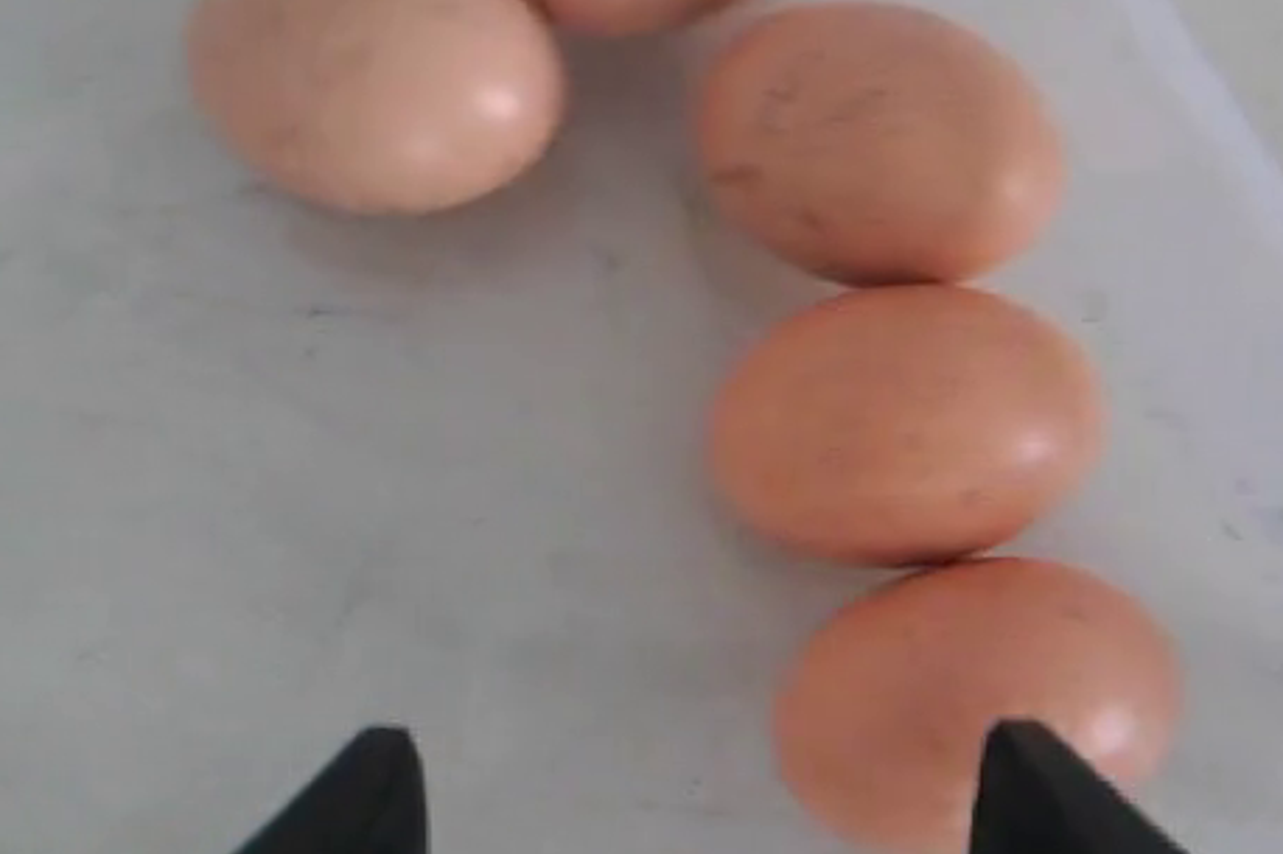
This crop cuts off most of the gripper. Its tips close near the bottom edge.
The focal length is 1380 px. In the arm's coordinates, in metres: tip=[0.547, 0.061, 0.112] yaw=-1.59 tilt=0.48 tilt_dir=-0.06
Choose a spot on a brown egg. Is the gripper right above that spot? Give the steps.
Brown egg: at (368, 63)
Where the gripper would land: (675, 729)
Offset right in the picture: about -0.047 m
Offset up in the picture: about 0.095 m
Picture right, in the arm's axes = (cos(yaw), sin(yaw)) = (cos(-1.59), sin(-1.59)) = (-0.019, -1.000)
Picture up, in the arm's axes = (-sin(yaw), cos(yaw)) = (1.000, -0.019)
Move = offset right * picture right + offset up * picture up = -0.047 * (-0.019, -1.000) + 0.095 * (1.000, -0.019) = (0.096, 0.045) m
Goal = tip + move = (0.547, 0.061) + (0.096, 0.045) = (0.643, 0.106) m
Length of the move = sqrt(0.096^2 + 0.045^2) = 0.106 m
Lined up (within 0.02 m)? 0.106 >= 0.02, so no
